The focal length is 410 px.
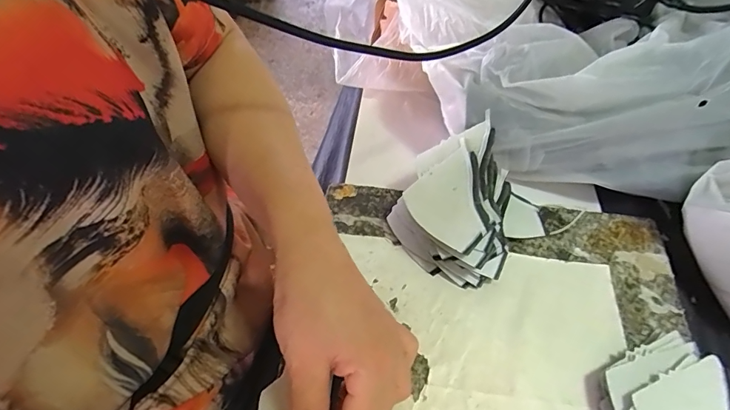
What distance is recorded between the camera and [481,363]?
30.0 cm

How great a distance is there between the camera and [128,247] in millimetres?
247

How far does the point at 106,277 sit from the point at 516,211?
317mm

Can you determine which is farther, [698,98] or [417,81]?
[417,81]

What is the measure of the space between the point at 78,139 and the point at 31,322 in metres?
0.11

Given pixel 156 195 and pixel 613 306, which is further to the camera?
pixel 613 306

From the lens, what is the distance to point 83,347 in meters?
0.25

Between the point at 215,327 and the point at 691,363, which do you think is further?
the point at 215,327

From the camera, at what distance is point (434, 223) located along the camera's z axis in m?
0.32

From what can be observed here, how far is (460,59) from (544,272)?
204mm

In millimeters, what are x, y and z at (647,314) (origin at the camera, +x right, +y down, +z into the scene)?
(218, 84, 318)

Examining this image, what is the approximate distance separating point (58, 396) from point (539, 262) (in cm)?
34.5

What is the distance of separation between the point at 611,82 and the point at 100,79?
0.35 meters

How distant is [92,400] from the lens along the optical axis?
0.24m

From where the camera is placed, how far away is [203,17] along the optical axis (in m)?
0.28

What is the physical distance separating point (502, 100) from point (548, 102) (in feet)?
0.13

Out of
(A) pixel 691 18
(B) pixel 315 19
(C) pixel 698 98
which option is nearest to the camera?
(C) pixel 698 98

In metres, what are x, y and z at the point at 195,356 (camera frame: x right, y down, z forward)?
(-0.136, 0.122, 0.332)

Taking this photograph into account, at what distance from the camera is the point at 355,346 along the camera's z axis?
0.23 m

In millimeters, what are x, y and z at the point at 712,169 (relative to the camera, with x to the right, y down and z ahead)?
(269, -27, 319)

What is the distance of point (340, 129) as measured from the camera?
24.07 inches

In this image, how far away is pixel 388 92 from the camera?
1.636ft

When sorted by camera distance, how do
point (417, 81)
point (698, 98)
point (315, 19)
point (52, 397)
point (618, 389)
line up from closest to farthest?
point (52, 397)
point (618, 389)
point (698, 98)
point (417, 81)
point (315, 19)
